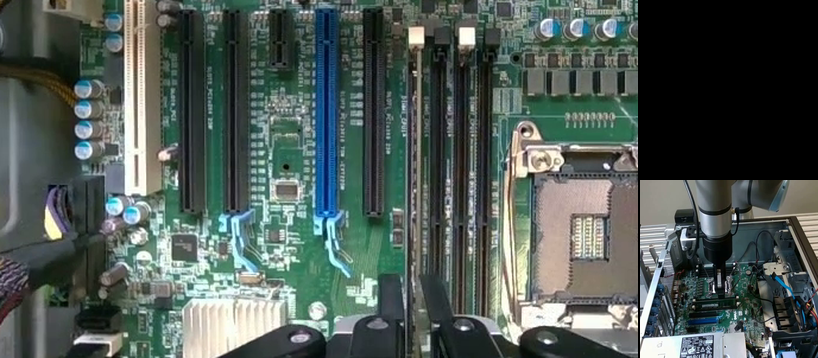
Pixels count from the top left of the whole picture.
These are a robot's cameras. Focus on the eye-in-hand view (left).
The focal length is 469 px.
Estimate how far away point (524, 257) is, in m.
0.21
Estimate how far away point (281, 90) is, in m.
0.21
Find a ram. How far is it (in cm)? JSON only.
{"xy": [417, 179], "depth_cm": 20.5}
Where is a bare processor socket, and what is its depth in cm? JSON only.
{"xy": [587, 226], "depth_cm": 20.7}
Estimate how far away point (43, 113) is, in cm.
20.0
